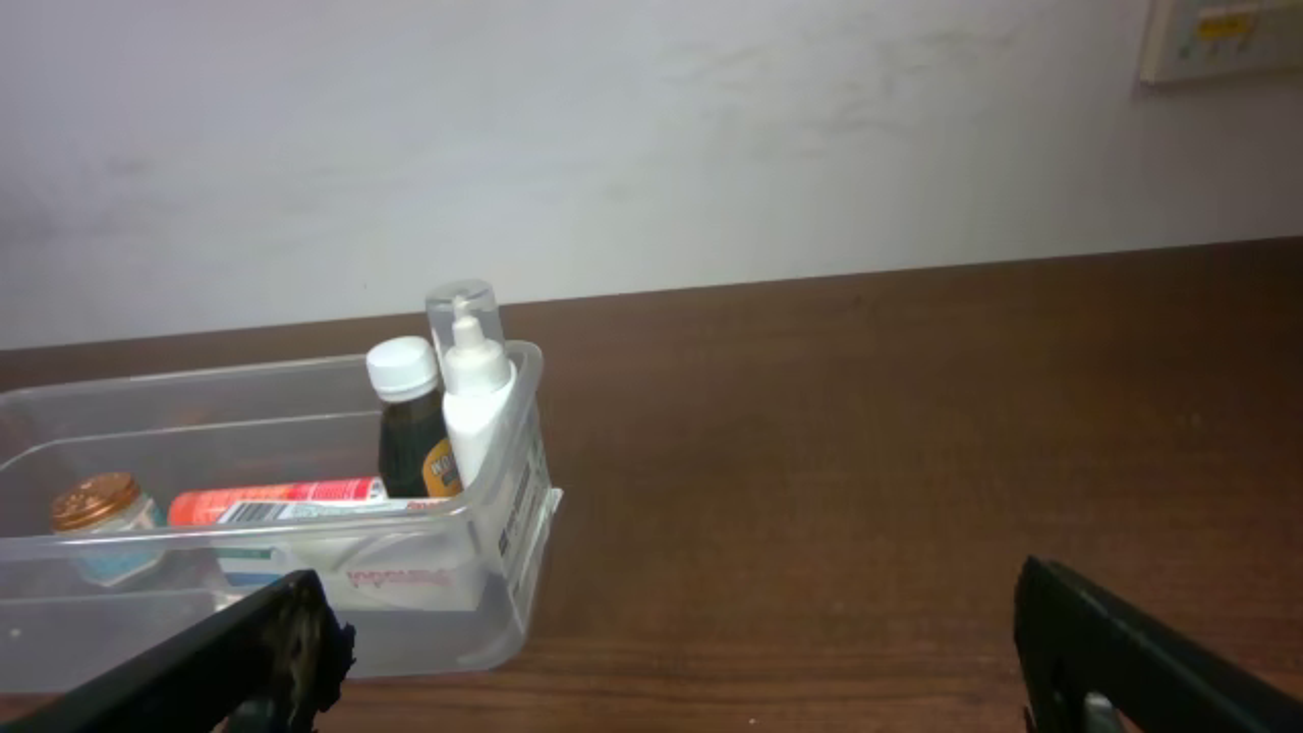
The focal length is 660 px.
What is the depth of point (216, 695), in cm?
6.8
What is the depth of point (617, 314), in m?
0.593
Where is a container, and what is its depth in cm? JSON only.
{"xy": [273, 424], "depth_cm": 36.7}
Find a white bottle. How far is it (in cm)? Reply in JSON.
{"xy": [477, 365], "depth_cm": 29.9}
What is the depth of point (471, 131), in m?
0.570
